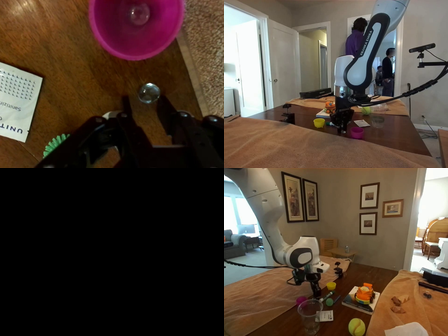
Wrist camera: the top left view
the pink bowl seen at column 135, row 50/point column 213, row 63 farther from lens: point column 213, row 63
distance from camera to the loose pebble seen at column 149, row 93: 164 mm
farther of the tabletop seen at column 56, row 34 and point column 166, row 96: point column 166, row 96
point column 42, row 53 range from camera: 150 mm
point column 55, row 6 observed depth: 136 mm
